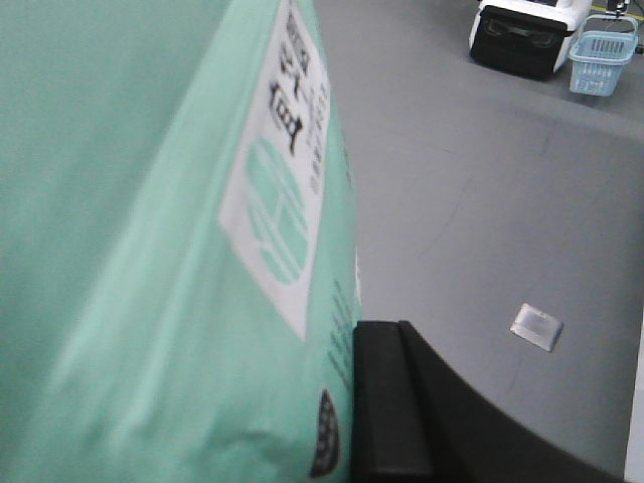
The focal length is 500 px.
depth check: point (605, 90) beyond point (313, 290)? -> yes
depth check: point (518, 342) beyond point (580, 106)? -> no
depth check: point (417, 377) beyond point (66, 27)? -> no
